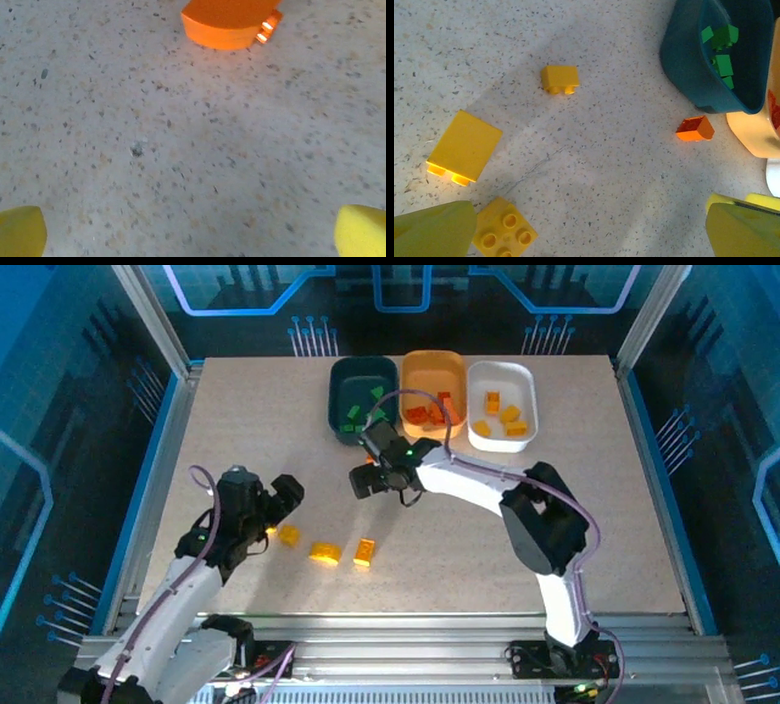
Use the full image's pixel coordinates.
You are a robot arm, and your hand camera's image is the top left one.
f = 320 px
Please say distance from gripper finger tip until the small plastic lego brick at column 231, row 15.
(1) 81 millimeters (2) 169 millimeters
1

